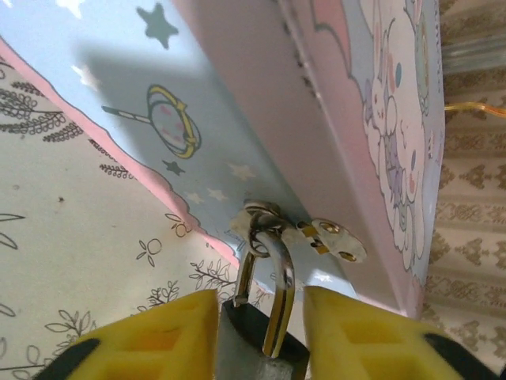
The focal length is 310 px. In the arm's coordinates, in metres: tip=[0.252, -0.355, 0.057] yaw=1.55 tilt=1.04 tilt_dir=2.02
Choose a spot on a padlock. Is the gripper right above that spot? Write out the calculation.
Padlock: at (257, 350)
Spot straight below the gripper: (240, 297)
Error right in the image ≈ -0.010 m, after correcting for the viewing angle (in raw pixels, the point is right of the landing spot)
Error up in the image ≈ -0.009 m
Image right, in the arm's axes = (cos(yaw), sin(yaw)) = (cos(1.55), sin(1.55)) = (0.021, 1.000)
Image up, in the arm's axes = (-sin(yaw), cos(yaw)) = (-1.000, 0.021)
Move = error right × image right + error up × image up = -0.010 × (0.021, 1.000) + (-0.009) × (-1.000, 0.021) = (0.009, -0.010) m
Target = tip + move = (0.252, -0.355) + (0.009, -0.010) = (0.261, -0.365) m
Length of the move = √(0.009² + (-0.010)²) = 0.013 m
Lined up (within 0.02 m)? 0.013 < 0.02, so yes
